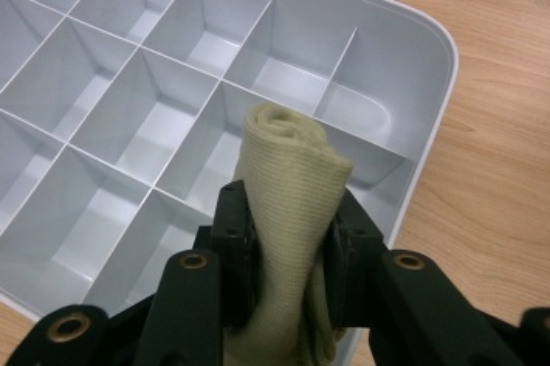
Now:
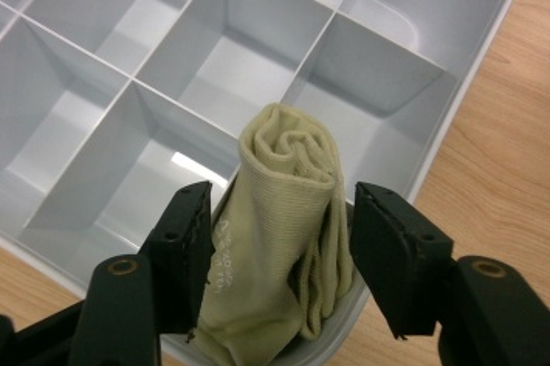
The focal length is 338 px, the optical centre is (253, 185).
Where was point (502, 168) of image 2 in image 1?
[480, 225]
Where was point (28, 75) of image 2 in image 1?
[71, 183]
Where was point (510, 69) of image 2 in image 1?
[475, 136]
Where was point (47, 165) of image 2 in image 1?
[85, 252]
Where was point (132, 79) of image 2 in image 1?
[153, 186]
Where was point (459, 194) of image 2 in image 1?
[442, 252]
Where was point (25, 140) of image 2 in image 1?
[68, 232]
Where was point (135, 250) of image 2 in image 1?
hidden
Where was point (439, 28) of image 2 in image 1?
[405, 111]
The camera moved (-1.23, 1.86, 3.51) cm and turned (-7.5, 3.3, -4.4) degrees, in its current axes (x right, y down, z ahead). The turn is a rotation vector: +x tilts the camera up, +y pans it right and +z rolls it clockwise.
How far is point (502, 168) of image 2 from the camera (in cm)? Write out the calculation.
In image 1: (480, 225)
Lens distortion: small
Without the rotation = (480, 225) rotated by (7.5, -3.3, 4.4) degrees = (449, 196)
Disparity in x = 449 - 502 = -53 px
Pixels from centre = 449 - 253 = 196 px
Depth = (focal length * move right - pixels from centre * move ahead) / disparity = (338 * (-1.23) - 196 * 3.51) / (-53) = (-415.74 - 687.96) / (-53) = -1103.7 / (-53) = 20.8 cm
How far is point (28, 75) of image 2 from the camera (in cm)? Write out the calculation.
In image 1: (71, 183)
Lens distortion: small
Without the rotation = (71, 183) rotated by (7.5, -3.3, 4.4) degrees = (45, 122)
Disparity in y = 122 - 75 = 47 px
Pixels from centre = 122 - 185 = -63 px
Depth = (focal length * move down - pixels from centre * move ahead) / disparity = (338 * 1.86 - (-63) * 3.51) / 47 = (628.68 - (-221.13)) / 47 = 849.81 / 47 = 18.1 cm
